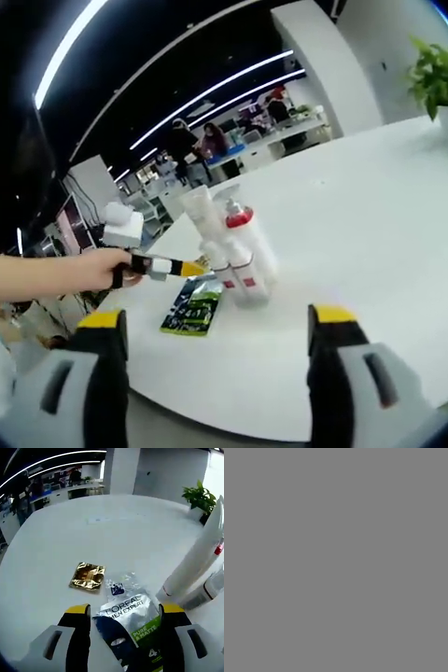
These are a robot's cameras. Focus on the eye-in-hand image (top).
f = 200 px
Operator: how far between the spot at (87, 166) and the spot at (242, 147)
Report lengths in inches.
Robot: approx. 145.6 in
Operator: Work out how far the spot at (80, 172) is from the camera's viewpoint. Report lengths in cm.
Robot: approx. 363.0 cm
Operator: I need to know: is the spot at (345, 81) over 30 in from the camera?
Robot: yep
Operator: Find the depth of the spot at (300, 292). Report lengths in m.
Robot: approx. 0.258 m
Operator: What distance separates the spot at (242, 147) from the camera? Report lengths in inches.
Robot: approx. 115.3 in
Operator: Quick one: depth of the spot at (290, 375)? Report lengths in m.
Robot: approx. 0.156 m
